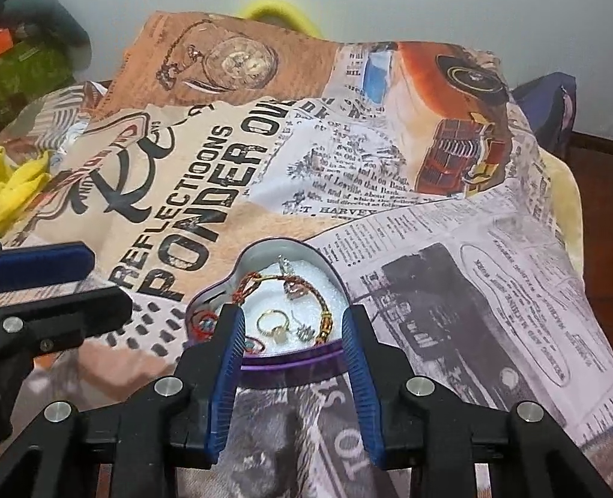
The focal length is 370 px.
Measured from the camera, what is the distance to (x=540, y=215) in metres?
0.368

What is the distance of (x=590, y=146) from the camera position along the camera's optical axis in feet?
4.614

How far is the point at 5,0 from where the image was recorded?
90.6 cm

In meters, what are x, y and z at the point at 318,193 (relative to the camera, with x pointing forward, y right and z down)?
(0.337, 0.011, -0.051)

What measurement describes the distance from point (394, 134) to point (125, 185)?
0.995ft

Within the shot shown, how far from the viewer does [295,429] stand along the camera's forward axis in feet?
0.616

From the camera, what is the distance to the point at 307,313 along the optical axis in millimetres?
221

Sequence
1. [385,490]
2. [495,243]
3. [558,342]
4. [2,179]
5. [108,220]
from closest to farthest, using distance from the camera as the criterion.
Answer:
[385,490]
[558,342]
[495,243]
[108,220]
[2,179]

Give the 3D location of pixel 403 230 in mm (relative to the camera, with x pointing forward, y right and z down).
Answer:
(294, 79, -14)

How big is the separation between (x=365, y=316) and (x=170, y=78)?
0.592 meters

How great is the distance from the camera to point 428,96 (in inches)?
22.21

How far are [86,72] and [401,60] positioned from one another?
63.32 inches

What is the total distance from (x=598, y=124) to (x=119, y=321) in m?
1.987

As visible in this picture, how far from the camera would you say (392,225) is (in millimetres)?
299

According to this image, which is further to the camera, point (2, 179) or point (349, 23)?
point (349, 23)

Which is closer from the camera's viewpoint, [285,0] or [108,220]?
[108,220]

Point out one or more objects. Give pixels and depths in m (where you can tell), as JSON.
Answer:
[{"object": "purple heart-shaped tin", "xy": [286, 360], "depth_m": 0.191}, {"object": "red-and-gold bracelet", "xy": [262, 278]}, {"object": "gold ring", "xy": [272, 323]}]

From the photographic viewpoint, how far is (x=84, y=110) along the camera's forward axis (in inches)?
34.07
